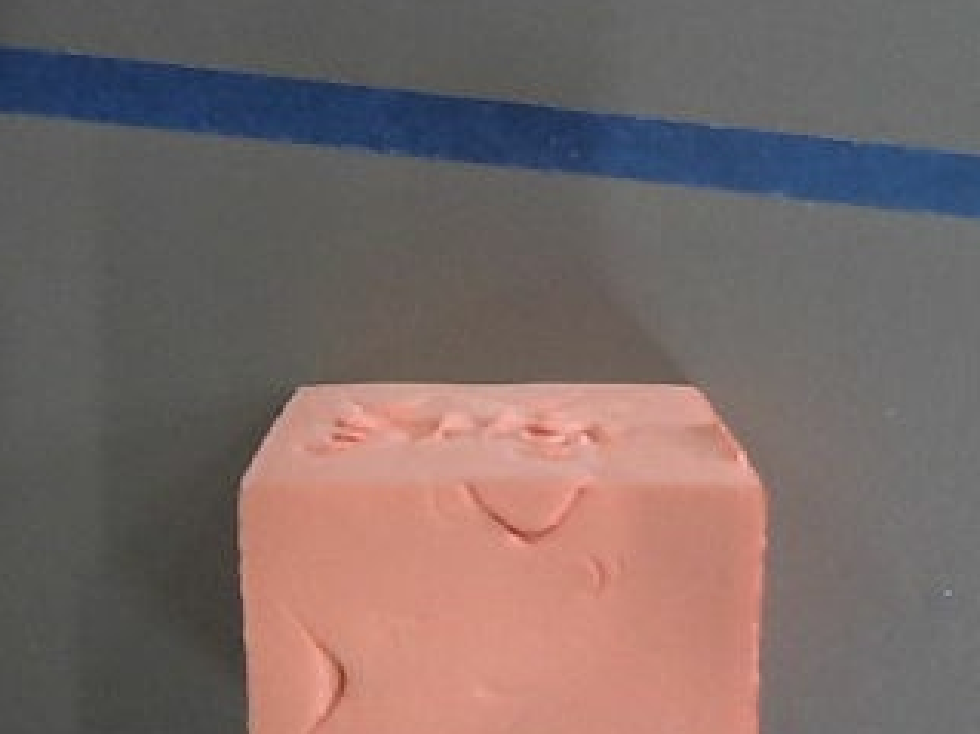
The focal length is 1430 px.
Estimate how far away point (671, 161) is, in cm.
22.0
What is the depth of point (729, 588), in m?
0.165
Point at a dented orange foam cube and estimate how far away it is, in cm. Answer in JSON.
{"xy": [505, 575], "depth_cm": 16.3}
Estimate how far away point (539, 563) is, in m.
0.164
